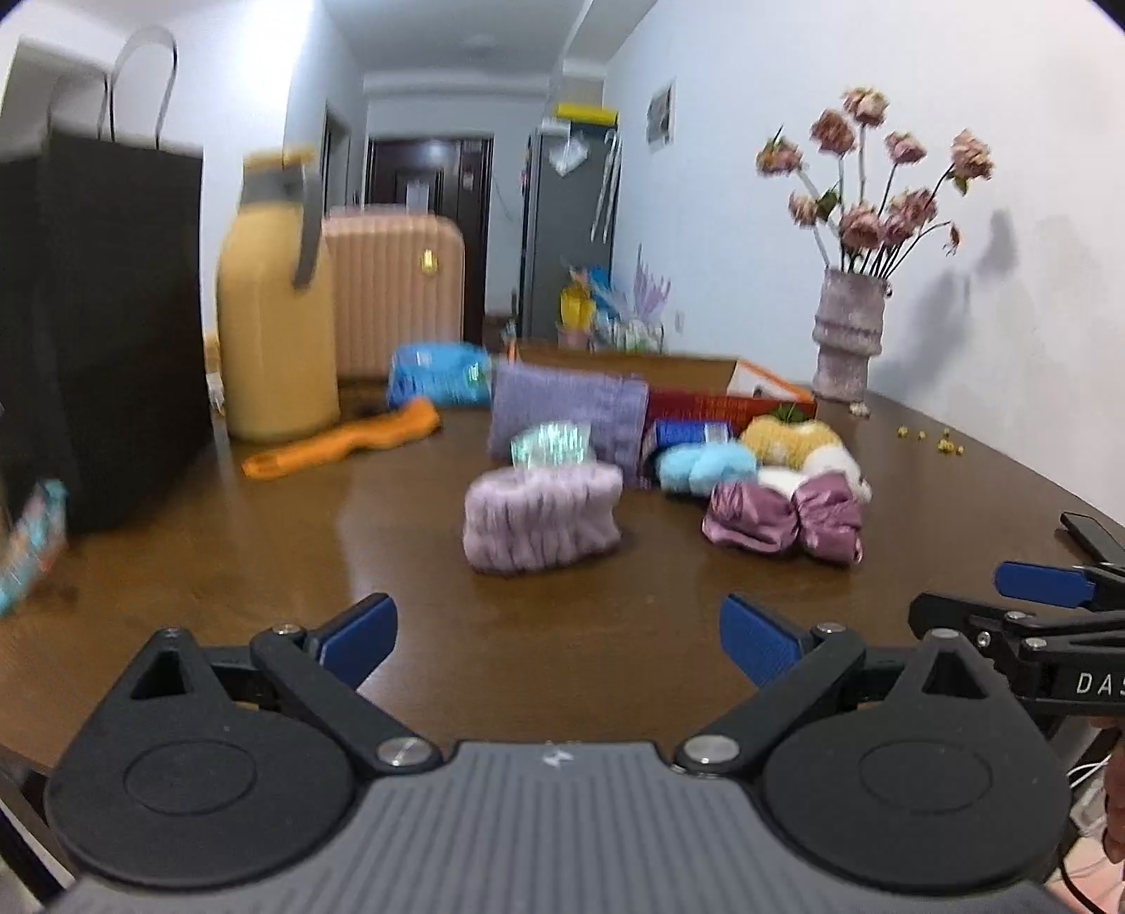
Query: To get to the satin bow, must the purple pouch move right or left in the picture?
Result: Right
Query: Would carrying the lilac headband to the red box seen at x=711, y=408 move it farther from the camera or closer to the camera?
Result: Farther
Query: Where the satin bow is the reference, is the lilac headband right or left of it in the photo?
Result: Left
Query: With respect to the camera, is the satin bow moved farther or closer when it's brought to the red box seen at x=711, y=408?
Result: Farther
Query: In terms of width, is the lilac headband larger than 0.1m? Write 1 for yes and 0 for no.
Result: 0
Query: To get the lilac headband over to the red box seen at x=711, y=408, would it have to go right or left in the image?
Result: Right
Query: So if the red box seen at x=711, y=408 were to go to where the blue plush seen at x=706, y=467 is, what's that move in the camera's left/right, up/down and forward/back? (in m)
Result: Left: 0.034m; down: 0.059m; back: 0.102m
